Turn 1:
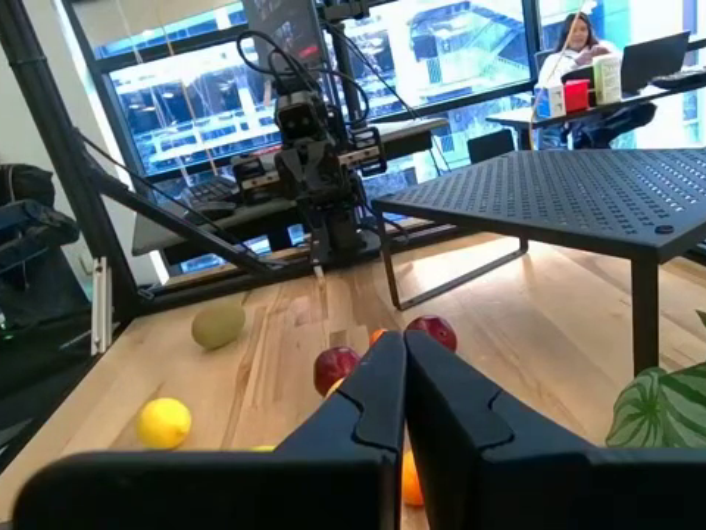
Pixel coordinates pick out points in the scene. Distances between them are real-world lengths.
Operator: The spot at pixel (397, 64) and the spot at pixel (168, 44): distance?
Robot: My estimate is 1600 millimetres.
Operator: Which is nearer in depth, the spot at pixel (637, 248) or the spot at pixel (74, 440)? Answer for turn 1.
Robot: Closer: the spot at pixel (637, 248)
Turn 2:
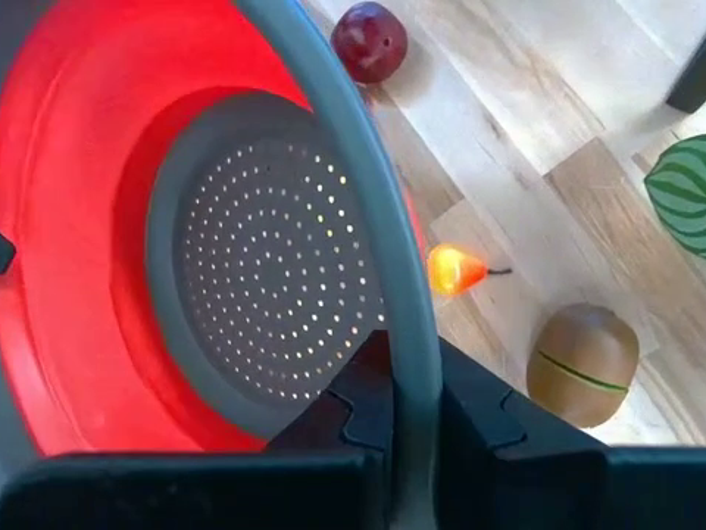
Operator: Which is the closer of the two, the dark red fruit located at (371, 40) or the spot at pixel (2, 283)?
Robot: The spot at pixel (2, 283) is nearer the lens.
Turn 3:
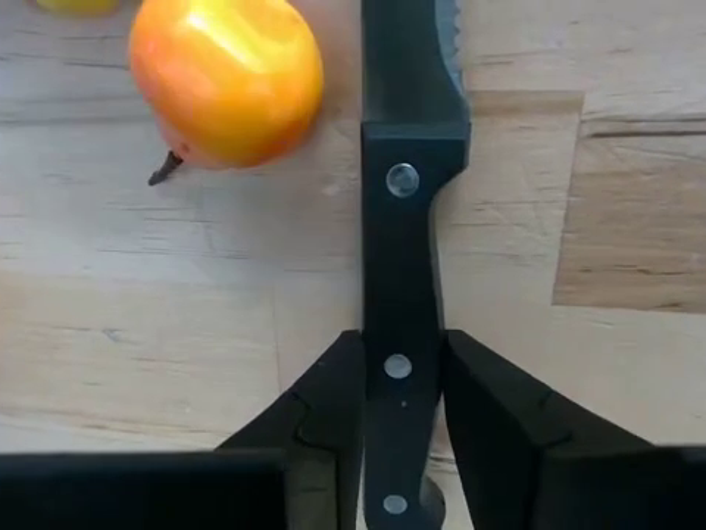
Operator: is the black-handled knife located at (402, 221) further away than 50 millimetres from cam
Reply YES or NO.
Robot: YES
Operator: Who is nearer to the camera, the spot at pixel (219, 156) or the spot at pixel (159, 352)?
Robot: The spot at pixel (219, 156) is closer.
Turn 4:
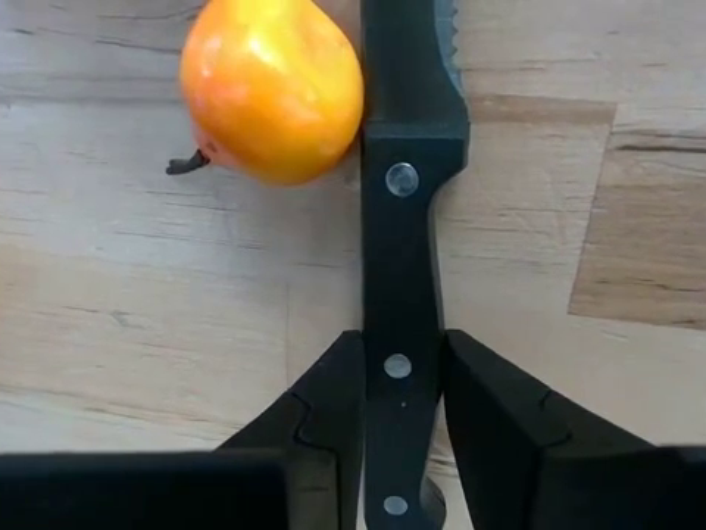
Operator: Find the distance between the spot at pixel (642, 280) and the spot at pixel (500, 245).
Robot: Around 29 millimetres.
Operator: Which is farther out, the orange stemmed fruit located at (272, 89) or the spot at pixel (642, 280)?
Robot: Farther: the spot at pixel (642, 280)
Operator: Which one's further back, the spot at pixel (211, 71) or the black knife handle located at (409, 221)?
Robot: Probably the black knife handle located at (409, 221).
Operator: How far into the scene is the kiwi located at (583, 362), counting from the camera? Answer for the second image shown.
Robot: The depth is 240 millimetres.
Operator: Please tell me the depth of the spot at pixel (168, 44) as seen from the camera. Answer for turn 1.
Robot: I'd estimate 3309 millimetres.
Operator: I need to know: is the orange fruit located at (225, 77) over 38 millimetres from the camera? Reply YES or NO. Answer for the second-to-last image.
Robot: YES
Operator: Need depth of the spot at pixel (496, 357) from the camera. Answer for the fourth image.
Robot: About 89 millimetres from the camera.
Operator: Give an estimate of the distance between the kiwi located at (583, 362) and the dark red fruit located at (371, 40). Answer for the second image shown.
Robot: I'd say 222 millimetres.
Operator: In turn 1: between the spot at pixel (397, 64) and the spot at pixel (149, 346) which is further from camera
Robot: That's the spot at pixel (397, 64).
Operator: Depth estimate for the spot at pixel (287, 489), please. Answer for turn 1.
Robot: It's roughly 35 millimetres from the lens.
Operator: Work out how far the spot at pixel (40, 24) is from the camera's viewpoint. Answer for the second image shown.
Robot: About 151 millimetres from the camera.
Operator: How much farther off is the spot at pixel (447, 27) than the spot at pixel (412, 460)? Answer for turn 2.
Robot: About 232 millimetres further away.
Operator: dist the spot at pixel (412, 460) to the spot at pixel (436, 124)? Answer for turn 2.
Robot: Around 271 millimetres.
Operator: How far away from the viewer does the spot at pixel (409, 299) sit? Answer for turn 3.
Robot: That's 94 millimetres.
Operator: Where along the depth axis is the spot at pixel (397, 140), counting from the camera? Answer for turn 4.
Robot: That's 81 millimetres.
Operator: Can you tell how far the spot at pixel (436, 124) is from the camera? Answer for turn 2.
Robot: The camera is 313 millimetres from the spot at pixel (436, 124).
